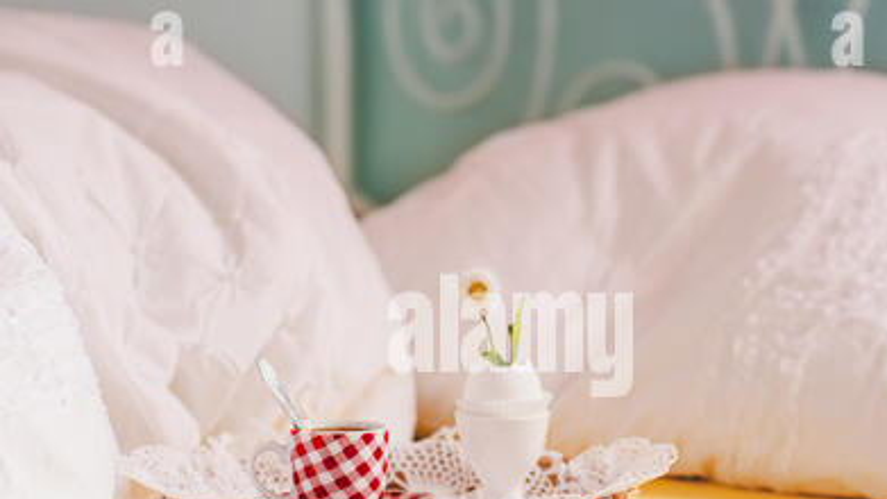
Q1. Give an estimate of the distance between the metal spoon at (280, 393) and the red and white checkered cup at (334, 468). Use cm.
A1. Approximately 7.8 centimetres

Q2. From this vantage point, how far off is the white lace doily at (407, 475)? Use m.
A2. Approximately 1.337 metres

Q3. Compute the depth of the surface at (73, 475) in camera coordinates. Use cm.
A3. Approximately 112.9 centimetres

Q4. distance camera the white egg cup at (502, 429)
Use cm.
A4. Approximately 120.4 centimetres

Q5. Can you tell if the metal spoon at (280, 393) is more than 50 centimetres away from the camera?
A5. Yes

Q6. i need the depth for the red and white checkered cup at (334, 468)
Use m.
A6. Approximately 1.186 metres

